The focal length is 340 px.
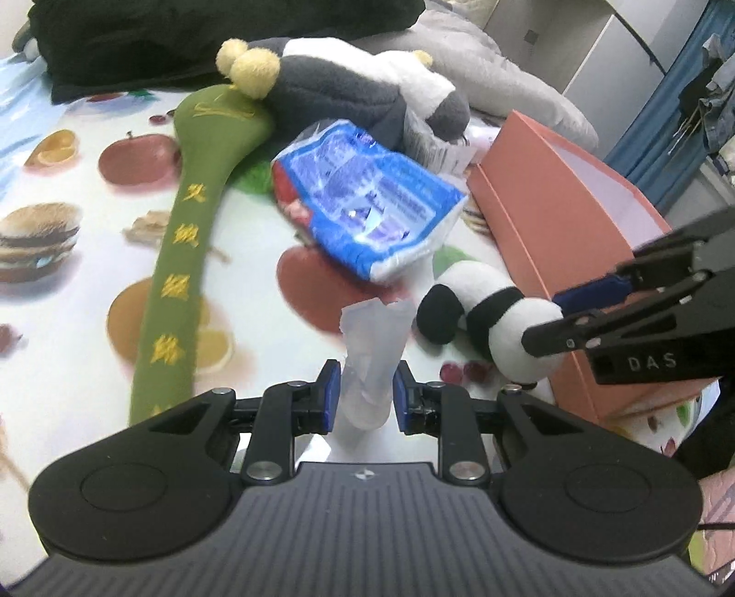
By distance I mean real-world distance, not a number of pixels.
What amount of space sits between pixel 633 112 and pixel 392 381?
8.336 feet

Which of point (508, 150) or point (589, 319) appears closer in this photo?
point (589, 319)

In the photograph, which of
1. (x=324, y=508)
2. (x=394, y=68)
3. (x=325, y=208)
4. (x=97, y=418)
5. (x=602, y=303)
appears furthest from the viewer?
(x=394, y=68)

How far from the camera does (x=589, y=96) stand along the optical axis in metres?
1.455

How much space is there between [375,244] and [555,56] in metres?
2.097

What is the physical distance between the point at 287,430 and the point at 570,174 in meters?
0.299

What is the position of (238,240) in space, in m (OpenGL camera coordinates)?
(-0.092, 0.034, -0.232)

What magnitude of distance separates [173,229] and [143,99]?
0.891 ft

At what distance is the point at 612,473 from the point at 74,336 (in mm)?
238

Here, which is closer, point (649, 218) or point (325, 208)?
point (325, 208)

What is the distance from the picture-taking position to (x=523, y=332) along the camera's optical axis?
0.178m

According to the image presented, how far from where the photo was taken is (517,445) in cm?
7.2

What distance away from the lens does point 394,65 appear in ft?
1.113

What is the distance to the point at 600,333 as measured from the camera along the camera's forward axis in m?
0.120

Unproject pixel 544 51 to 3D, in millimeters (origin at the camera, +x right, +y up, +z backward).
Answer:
(1072, 1447, -1509)

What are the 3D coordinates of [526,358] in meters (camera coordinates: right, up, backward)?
(0.092, -0.040, -0.183)

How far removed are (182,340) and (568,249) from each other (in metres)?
0.284

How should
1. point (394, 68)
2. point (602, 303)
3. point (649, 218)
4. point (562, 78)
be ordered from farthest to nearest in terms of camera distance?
point (562, 78) > point (649, 218) > point (394, 68) > point (602, 303)

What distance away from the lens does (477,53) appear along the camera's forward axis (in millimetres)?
708

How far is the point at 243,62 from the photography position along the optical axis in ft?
0.760

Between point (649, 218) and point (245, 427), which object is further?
point (649, 218)

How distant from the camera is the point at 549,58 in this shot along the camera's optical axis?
1.480m

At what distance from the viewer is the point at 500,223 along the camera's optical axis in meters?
0.344
